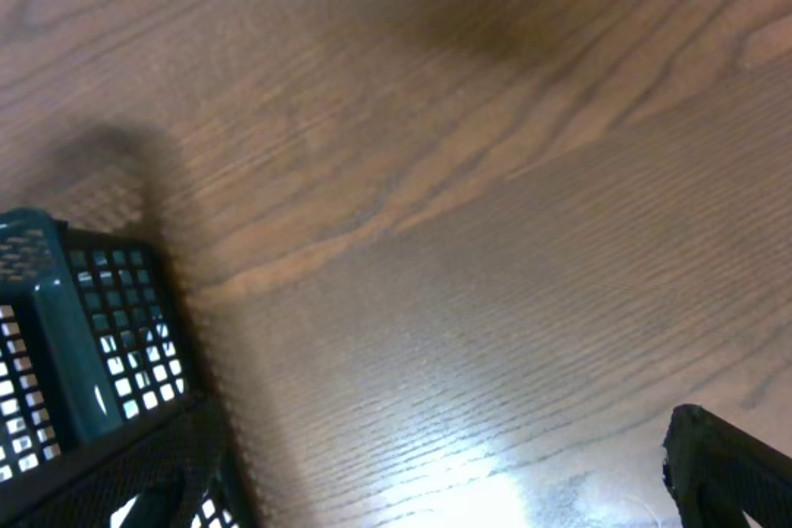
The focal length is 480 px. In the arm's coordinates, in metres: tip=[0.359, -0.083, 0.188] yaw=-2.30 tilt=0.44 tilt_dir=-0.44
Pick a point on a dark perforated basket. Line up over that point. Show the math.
Dark perforated basket: at (49, 358)
Going straight down, the gripper lands at: (484, 316)
Error right in the image ≈ -0.294 m
Error up in the image ≈ -0.034 m
Image right, in the arm's axes = (cos(yaw), sin(yaw)) = (cos(-2.30), sin(-2.30)) = (-0.666, -0.746)
Image up, in the arm's axes = (-sin(yaw), cos(yaw)) = (0.746, -0.666)
Move = error right × image right + error up × image up = -0.294 × (-0.666, -0.746) + (-0.034) × (0.746, -0.666) = (0.170, 0.242) m
New position = tip + move = (0.359, -0.083) + (0.170, 0.242) = (0.529, 0.159) m
Distance to move = √(0.170² + 0.242²) = 0.296 m
Lined up before the move (within 0.02 m)? 0.296 ≥ 0.02, so no
